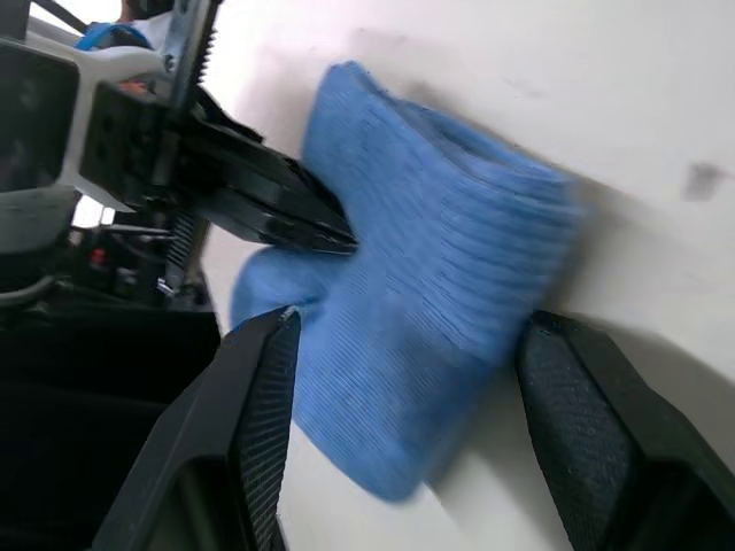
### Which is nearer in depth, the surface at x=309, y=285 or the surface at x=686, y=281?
I'd say the surface at x=686, y=281.

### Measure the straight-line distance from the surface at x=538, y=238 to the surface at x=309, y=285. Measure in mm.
About 80 millimetres.

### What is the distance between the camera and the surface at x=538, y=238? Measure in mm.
That's 86 millimetres.

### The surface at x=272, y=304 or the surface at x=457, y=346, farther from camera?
That would be the surface at x=272, y=304.

